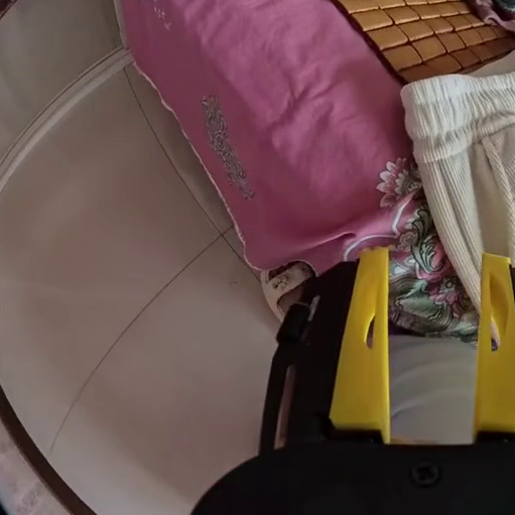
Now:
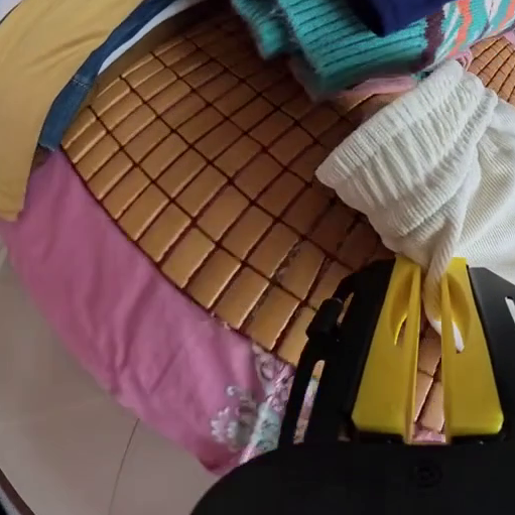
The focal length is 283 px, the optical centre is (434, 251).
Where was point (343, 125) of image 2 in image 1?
[498, 43]
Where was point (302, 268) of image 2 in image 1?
hidden
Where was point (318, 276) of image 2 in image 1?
hidden
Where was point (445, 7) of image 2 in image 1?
out of view
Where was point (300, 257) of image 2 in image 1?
hidden
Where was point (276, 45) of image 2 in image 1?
out of view
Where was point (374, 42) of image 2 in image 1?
out of view
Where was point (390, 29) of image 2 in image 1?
out of view
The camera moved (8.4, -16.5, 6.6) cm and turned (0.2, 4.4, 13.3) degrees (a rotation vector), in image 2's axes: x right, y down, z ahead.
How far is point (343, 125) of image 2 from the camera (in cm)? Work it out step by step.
Same point in image 1: (498, 43)
Lens distortion: too large to triangulate
Depth by eye ≈ 25.2 cm
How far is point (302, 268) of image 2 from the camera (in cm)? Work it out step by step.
Same point in image 1: hidden, so can't triangulate
Depth by eye ≈ 19.5 cm
